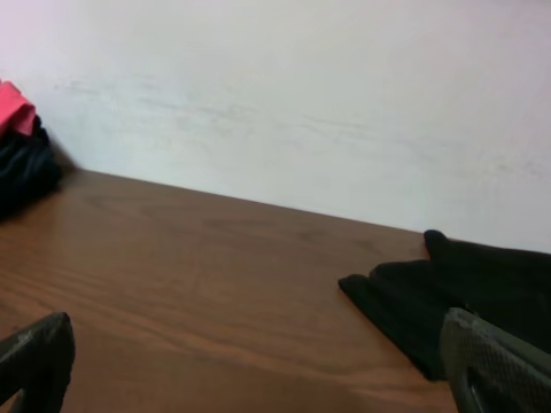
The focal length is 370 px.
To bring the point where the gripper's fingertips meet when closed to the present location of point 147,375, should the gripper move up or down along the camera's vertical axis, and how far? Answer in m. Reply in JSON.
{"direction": "down", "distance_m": 0.104}

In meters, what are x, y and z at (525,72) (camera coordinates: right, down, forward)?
(0.333, -0.179, 0.514)

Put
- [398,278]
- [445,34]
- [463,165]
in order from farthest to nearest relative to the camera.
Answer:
[463,165] > [445,34] > [398,278]

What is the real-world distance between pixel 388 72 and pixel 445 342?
0.507 metres

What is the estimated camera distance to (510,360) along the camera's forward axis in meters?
0.071

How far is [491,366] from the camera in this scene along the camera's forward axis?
7.6 cm

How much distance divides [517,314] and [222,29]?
0.532 m

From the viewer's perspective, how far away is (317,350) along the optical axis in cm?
35.6

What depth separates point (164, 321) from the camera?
0.355m

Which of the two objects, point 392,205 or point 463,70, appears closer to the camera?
point 463,70

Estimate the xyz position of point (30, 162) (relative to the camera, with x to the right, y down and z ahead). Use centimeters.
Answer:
(-34.2, -6.2, 49.6)

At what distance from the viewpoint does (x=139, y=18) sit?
1.786 feet

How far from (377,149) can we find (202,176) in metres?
0.289

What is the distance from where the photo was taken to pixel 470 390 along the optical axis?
8.3 centimetres

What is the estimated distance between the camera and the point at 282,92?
56.3cm

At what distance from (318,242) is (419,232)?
7.64 inches

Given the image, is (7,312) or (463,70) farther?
(463,70)

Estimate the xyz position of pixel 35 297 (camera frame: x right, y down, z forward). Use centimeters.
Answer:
(-23.9, 9.1, 35.4)

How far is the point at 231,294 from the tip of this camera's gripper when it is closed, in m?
0.324

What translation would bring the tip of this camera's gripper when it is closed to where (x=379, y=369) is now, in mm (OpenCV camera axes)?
(101, 116, 252)

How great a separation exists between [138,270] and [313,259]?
224 millimetres

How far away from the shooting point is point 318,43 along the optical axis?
530mm

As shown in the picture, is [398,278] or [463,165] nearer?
[398,278]

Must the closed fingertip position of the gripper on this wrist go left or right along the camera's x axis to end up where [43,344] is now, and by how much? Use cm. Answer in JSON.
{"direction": "left", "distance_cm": 4.7}

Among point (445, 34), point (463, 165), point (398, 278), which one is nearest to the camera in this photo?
point (398, 278)

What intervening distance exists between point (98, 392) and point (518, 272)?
53.4 cm

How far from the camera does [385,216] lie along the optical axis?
625 millimetres
